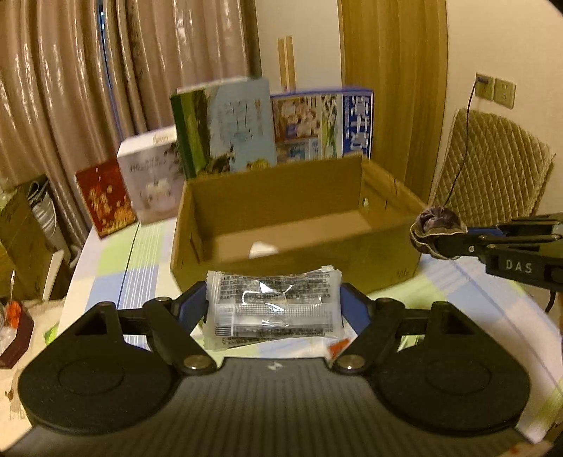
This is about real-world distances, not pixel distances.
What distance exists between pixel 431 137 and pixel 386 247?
2.731ft

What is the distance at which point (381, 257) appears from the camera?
1.057 feet

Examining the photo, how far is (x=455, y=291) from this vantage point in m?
0.345

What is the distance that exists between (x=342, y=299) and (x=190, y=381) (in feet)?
0.321

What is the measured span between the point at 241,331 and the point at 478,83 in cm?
103.8

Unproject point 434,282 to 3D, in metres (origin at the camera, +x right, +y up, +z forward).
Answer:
(0.263, -0.098, 0.370)

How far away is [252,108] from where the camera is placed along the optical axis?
50.1cm

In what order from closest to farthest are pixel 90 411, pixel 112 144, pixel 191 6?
1. pixel 90 411
2. pixel 191 6
3. pixel 112 144

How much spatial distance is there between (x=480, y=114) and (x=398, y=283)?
731mm

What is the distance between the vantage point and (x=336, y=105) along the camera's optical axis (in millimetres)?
583

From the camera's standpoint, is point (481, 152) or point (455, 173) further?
point (455, 173)

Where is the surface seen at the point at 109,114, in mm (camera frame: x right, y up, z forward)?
(-867, 570, 1085)

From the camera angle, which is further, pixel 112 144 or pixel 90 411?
pixel 112 144

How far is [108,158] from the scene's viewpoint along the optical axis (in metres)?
1.231

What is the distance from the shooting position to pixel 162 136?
49.5cm

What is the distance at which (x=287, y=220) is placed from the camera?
1.706 ft

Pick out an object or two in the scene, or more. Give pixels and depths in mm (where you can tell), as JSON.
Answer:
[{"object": "open cardboard box", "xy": [296, 225], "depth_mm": 518}, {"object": "clear plastic sachet", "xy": [273, 304]}, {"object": "bench", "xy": [106, 267], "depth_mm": 449}]

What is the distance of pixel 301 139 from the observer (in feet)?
2.020
